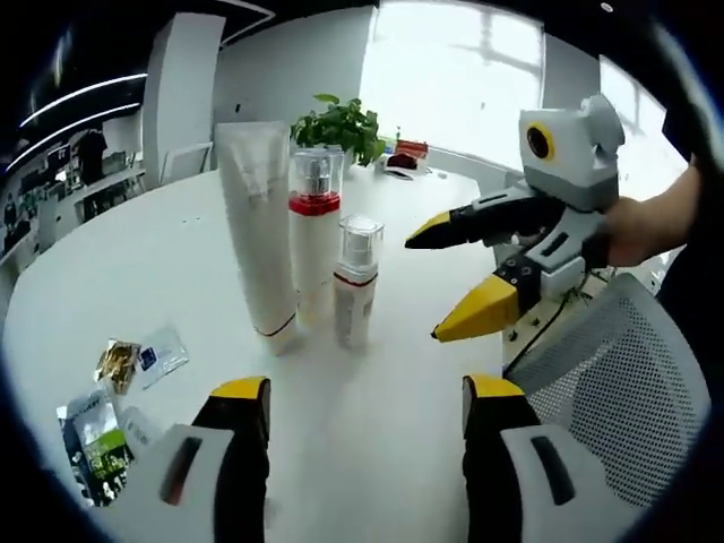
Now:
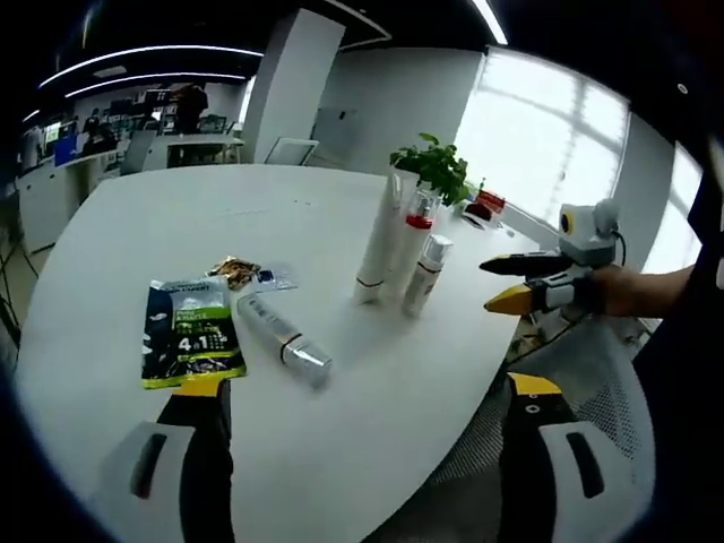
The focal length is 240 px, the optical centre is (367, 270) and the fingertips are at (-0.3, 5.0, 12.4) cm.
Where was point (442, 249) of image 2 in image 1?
[368, 240]
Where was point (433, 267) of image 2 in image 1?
[361, 277]
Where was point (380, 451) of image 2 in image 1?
out of view
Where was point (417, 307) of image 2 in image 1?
[358, 337]
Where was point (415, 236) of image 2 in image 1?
[318, 228]
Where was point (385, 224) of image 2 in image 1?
[245, 232]
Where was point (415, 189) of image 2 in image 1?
[290, 152]
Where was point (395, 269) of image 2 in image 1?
[304, 287]
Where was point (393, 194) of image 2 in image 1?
[240, 174]
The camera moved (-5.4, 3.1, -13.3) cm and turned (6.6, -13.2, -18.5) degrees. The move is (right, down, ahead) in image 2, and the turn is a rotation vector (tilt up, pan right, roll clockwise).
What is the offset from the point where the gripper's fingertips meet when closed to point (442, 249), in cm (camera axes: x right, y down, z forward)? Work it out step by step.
Match in image 1: (368, 240)
Lens distortion: small
Corrected for the turn = (368, 240) rotated by (-6.6, 13.2, 18.5) degrees = (429, 278)
Shift in y = 278 - 249 = 29 px
Pixels from centre = 278 - 270 = 8 px
Depth = (focal length * move down - pixels from centre * move ahead) / shift = (240 * 3.1 - 8 * (-13.3)) / 29 = (744 - (-106.4)) / 29 = 850.4 / 29 = 29.3 cm
Right of the camera ~ 9.5 cm
Down from the camera ~ -2.7 cm
Offset = (right, down, depth) - fingertips = (9.5, -2.7, 29.3) - (-0.3, 5.0, 12.4) = (9.8, -7.7, 16.9) cm
Would the fingertips close on that exact spot? no
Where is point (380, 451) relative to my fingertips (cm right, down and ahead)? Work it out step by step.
Match in image 1: out of view, so can't triangulate
Estimated depth ~ 16.7 cm
Right of the camera ~ 1.1 cm
Down from the camera ~ 16.0 cm
Offset = (right, down, depth) - fingertips = (1.1, 16.0, 16.7) - (-0.3, 5.0, 12.4) = (1.4, 11.0, 4.3) cm
Would the fingertips close on that exact spot? no
